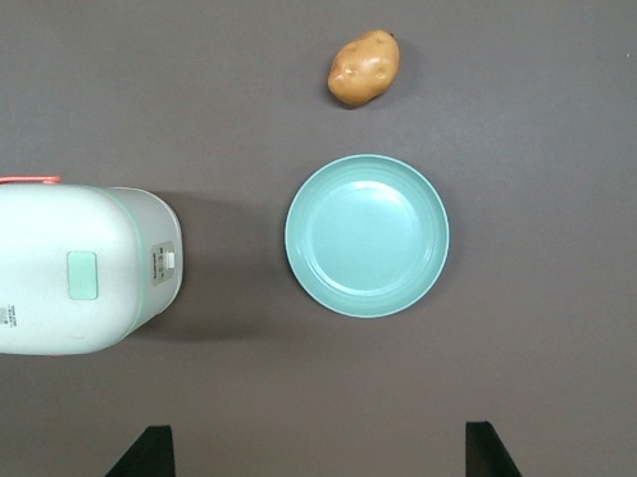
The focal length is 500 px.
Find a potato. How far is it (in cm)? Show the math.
Location: (364, 67)
Opposite edges: (330, 89), (398, 48)
Apparent size = √((398 - 330)² + (89 - 48)²) = 79 px
Actual size ≈ 8.9 cm
Distance = focal length · actual size / apparent size = 500 · 8.9 / 79 = 56.3 cm
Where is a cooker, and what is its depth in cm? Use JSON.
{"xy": [51, 269], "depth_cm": 44.1}
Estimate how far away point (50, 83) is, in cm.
60.1
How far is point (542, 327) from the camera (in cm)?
63.1
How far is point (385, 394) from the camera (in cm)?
64.2
